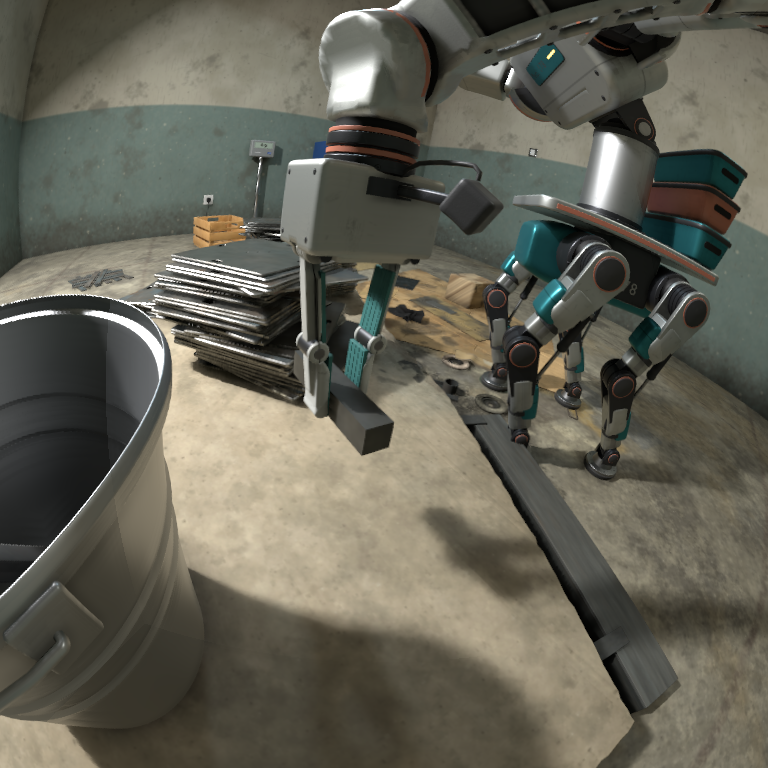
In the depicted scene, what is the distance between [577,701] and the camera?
0.21 meters

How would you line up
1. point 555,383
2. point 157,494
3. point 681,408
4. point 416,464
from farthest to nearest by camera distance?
point 681,408 > point 555,383 > point 416,464 > point 157,494

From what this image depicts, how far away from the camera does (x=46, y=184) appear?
59.95 inches

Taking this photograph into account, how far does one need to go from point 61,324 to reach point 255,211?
310.2 cm

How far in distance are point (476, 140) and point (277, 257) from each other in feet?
11.33

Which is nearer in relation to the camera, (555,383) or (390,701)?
(390,701)

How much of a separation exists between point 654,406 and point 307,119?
3420mm

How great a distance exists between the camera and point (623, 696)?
0.28 m

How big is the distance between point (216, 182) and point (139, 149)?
769 mm

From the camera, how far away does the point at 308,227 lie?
0.19 meters

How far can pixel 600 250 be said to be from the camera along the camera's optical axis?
1.615ft

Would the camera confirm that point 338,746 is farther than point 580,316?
No

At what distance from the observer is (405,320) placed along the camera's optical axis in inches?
54.82

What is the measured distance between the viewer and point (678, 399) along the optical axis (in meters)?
1.31

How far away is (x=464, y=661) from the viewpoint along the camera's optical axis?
0.838 feet

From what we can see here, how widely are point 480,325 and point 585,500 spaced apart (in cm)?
99.1

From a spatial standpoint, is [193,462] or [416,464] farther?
[416,464]

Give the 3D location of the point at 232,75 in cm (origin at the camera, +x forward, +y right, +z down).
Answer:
(196.0, -126.1, -256.8)

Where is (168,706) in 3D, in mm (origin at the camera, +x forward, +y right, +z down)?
(155, -167, 249)

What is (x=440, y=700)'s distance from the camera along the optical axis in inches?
8.65

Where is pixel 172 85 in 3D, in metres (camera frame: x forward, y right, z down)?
(1.734, -1.680, -2.370)

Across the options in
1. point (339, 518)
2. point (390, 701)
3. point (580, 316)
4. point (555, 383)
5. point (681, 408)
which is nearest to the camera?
point (390, 701)

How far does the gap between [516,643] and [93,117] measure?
11.541 ft
